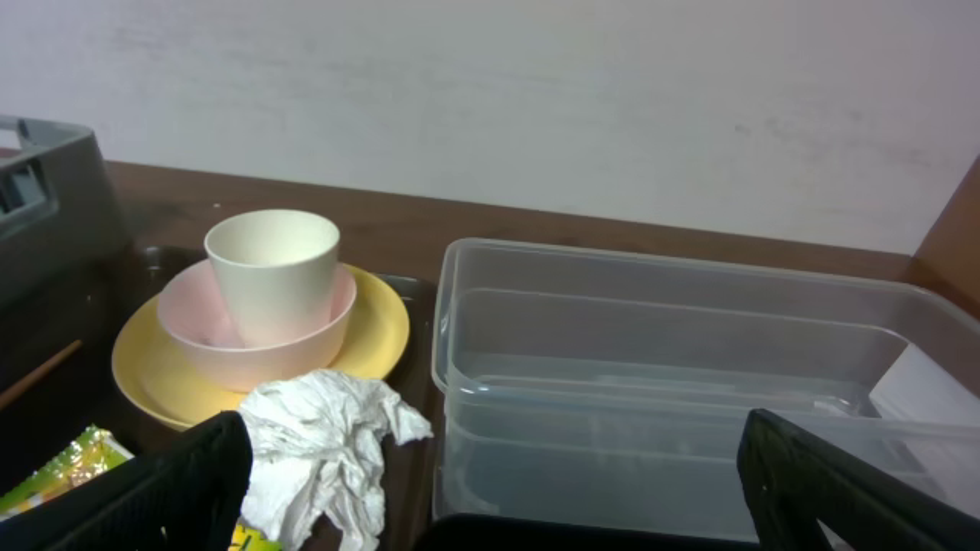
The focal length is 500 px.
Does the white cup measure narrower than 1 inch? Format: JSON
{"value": false}

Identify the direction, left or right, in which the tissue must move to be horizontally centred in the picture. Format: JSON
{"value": "right"}

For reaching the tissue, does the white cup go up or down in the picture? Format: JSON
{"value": "down"}

